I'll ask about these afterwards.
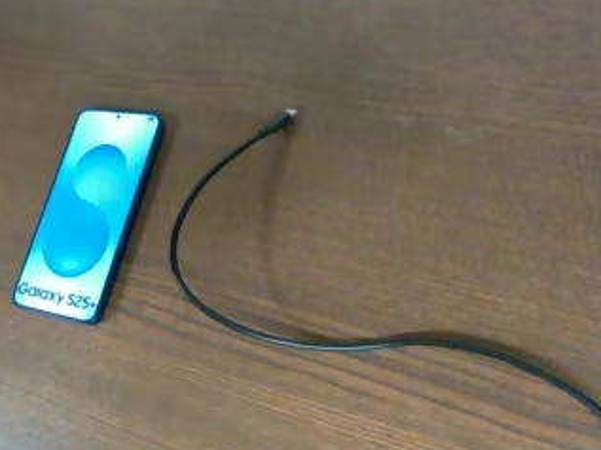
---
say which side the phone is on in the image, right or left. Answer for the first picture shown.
left
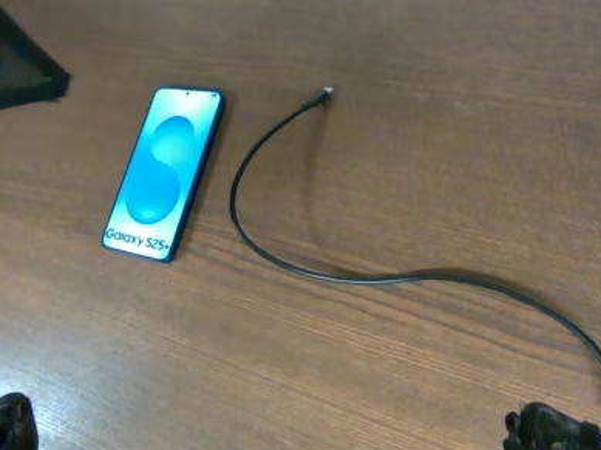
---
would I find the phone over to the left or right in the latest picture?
left
